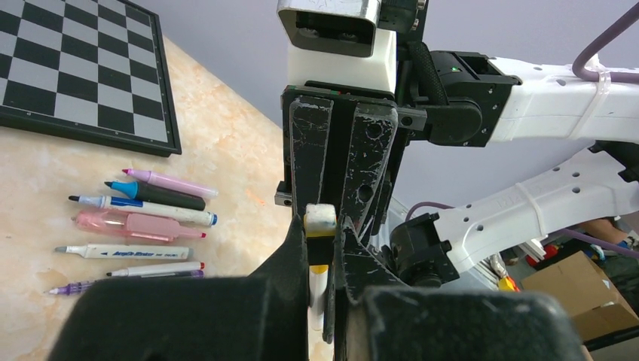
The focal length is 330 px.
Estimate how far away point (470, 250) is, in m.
0.379
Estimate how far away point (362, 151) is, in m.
0.167
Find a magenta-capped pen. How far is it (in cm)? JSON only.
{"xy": [154, 178], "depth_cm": 34.5}
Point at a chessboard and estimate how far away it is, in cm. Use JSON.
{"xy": [85, 86], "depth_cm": 35.8}
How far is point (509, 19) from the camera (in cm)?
52.7
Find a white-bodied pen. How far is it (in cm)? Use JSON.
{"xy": [184, 266], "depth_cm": 31.9}
